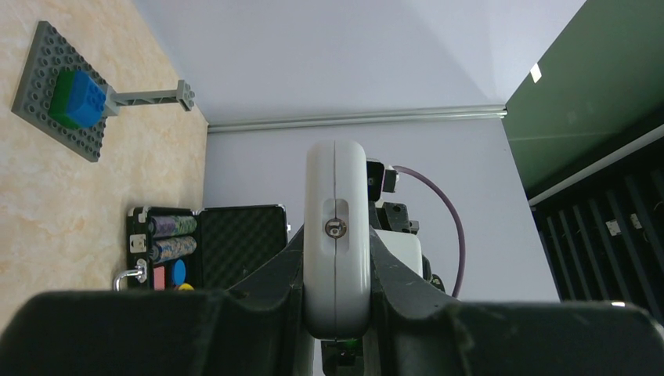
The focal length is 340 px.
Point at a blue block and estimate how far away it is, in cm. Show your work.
Pixel: (86, 94)
Edges: (80, 126), (91, 79)
Size in pixels = √((91 − 80)² + (126 − 79)²) = 48 px
Physical size ≈ 5.9 cm
Depth = focal length × physical size ÷ size in pixels = 340 × 5.9 ÷ 48 = 41.8 cm
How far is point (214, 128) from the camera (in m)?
1.04
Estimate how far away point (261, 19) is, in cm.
71.2
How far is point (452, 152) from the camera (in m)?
1.05
